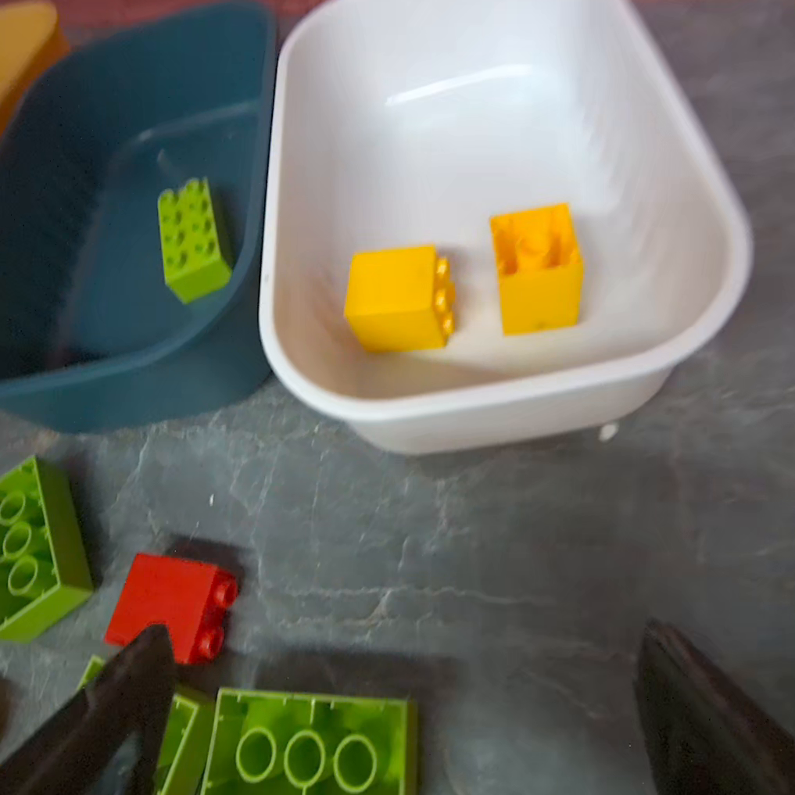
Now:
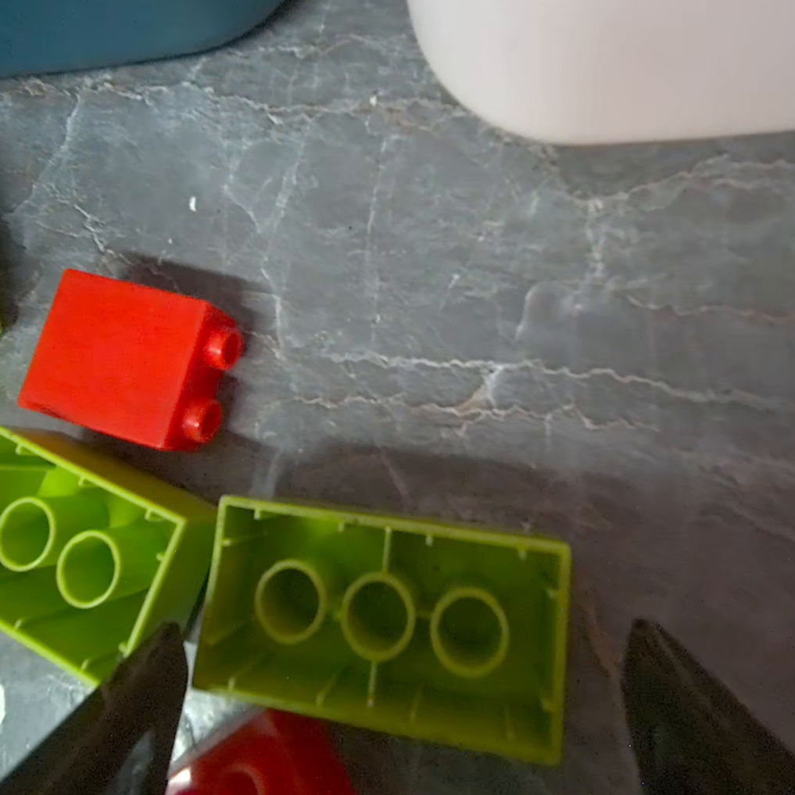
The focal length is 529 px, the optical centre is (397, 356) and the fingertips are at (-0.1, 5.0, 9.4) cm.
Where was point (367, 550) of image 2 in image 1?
[300, 716]
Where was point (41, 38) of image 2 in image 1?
[131, 416]
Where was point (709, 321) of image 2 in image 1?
[506, 552]
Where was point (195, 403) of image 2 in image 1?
[207, 631]
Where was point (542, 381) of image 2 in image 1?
[414, 598]
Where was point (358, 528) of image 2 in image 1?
[294, 701]
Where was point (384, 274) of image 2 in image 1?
[321, 536]
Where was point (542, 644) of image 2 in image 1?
[394, 766]
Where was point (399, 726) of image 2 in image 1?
out of view
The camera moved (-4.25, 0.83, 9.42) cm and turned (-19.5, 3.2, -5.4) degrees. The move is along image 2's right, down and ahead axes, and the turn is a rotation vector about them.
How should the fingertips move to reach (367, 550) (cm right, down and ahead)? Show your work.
Same point in image 1: (300, 716)
Lens distortion: small
Without the rotation = (300, 716) rotated by (19.5, -3.2, 5.4) degrees = (264, 488)
Disparity in x = 264 − 367 = -103 px
Pixels from centre = 264 − 397 = -133 px
Depth = (focal length × move right − pixels from centre × move ahead) / disparity = (529 × (-4.25) − (-133) × 9.42) / (-103) = (-2248.25 − (-1252.86)) / (-103) = -995.39 / (-103) = 9.7 cm
Right of the camera ≈ -0.6 cm
Down from the camera ≈ 3.3 cm
From the fingertips = (right, down, depth) − fingertips = (-0.6, 3.3, 9.7) − (-0.1, 5.0, 9.4) = (-0.5, -1.7, 0.3) cm
Would closing now pinch that exact spot? maybe
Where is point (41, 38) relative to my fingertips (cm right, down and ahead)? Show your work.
Same point in image 1: (131, 416)
Lens distortion: small, but non-square pixels can throw off triangulation
Estimated depth ≈ 13.3 cm
Right of the camera ≈ -9.0 cm
Down from the camera ≈ -7.5 cm
From the fingertips = (right, down, depth) − fingertips = (-9.0, -7.5, 13.3) − (-0.1, 5.0, 9.4) = (-8.9, -12.5, 3.9) cm
Would closing now pinch that exact spot? no
